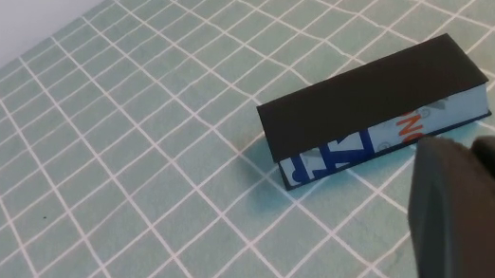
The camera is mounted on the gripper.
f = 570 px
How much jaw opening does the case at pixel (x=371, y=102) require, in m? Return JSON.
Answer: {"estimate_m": 0.074}
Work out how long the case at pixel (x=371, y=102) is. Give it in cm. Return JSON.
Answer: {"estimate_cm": 16.9}
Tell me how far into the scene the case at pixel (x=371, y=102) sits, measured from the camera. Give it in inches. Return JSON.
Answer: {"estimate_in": 17.6}
